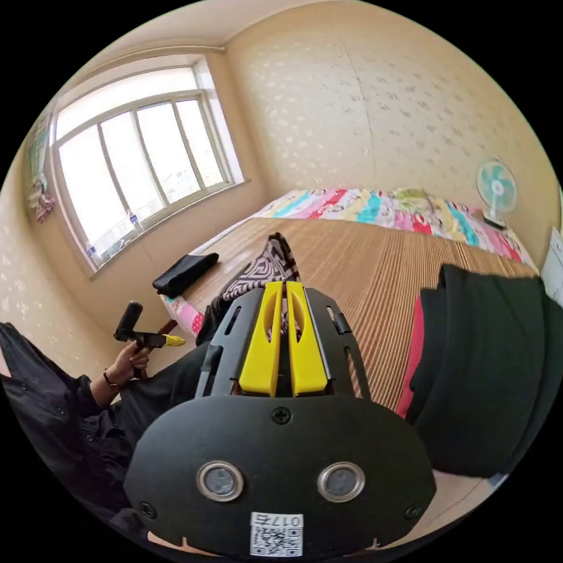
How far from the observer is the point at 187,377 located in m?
0.318

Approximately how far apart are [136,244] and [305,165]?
6.443 ft

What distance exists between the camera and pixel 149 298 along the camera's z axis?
1.364 m

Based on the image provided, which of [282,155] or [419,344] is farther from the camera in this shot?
[282,155]

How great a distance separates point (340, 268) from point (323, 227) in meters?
0.420

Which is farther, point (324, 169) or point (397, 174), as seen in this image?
point (324, 169)

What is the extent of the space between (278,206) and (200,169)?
46.02 inches

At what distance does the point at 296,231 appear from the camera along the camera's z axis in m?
1.002

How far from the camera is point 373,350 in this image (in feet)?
1.179

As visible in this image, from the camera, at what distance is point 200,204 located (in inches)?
62.07

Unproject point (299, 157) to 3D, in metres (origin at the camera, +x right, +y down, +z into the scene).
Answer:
(0.208, -1.451, 1.633)

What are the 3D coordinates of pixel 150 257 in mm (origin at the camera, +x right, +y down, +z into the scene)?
(-1263, -249, 1309)

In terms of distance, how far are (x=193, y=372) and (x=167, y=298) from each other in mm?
658

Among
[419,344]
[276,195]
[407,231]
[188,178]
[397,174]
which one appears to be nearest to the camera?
[419,344]

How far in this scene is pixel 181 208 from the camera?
151.2 cm

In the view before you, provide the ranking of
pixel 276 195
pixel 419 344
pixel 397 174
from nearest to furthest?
pixel 419 344 → pixel 397 174 → pixel 276 195

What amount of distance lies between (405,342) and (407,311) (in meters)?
0.110

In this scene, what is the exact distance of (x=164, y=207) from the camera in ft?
4.699

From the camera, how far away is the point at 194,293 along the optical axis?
2.550 ft

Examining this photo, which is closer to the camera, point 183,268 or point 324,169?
point 183,268

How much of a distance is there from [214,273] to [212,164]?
180.9cm

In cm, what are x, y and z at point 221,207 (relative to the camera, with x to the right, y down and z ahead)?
(-69.2, -86.3, 175.0)

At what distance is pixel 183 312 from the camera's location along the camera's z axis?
27.18 inches
